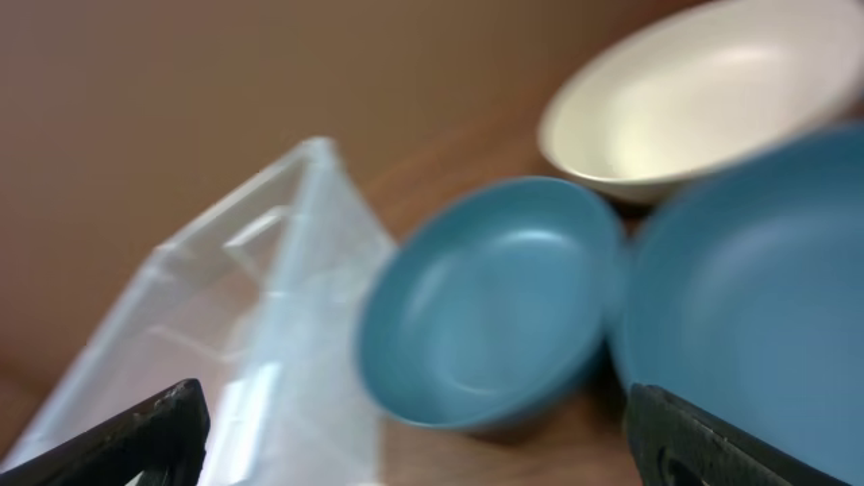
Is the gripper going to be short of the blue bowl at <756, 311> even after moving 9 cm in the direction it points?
yes
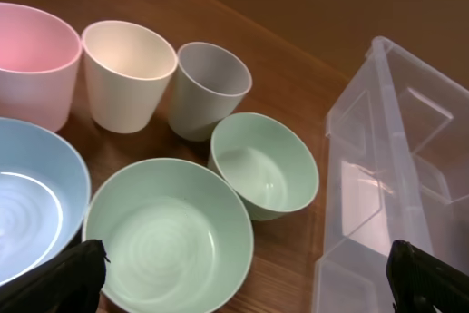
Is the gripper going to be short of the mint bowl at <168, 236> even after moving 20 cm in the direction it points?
no
